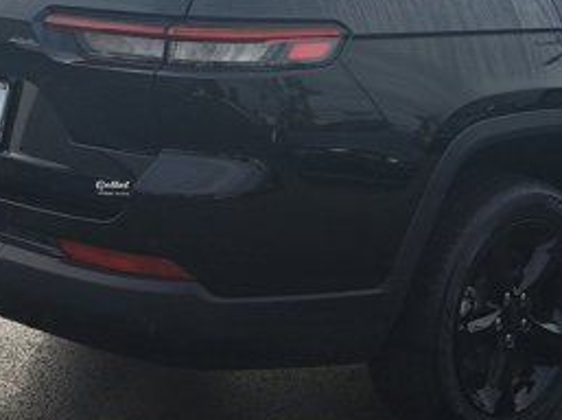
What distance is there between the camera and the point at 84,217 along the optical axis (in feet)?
9.97

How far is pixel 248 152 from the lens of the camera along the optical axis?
9.45 feet

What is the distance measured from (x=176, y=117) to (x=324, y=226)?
47 cm

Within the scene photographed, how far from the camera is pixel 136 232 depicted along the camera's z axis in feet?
9.68

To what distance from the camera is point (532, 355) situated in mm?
3705

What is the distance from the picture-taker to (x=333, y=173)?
2979 millimetres

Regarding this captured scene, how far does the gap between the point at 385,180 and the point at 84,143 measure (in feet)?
2.54

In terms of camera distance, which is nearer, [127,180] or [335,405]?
[127,180]

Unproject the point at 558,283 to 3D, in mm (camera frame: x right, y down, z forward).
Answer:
(877, 231, 3725)

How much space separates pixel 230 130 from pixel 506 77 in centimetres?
90

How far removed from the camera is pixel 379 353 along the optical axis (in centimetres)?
333

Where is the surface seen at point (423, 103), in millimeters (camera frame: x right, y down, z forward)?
(376, -280, 3106)

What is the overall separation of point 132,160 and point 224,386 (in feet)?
4.44

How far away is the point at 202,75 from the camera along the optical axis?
2834 mm

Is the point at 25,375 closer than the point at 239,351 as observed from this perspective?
No

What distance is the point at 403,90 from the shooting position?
3066 mm

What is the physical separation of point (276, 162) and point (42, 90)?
25.7 inches

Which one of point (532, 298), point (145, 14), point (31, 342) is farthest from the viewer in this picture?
point (31, 342)

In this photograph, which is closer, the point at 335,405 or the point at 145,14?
the point at 145,14

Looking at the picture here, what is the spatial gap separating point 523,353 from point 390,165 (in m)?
0.96

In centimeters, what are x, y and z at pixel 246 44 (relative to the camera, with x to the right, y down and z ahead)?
(-8, -40, 285)

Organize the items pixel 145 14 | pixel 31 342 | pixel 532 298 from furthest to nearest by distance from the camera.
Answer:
pixel 31 342 > pixel 532 298 > pixel 145 14

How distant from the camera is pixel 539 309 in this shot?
3.70m
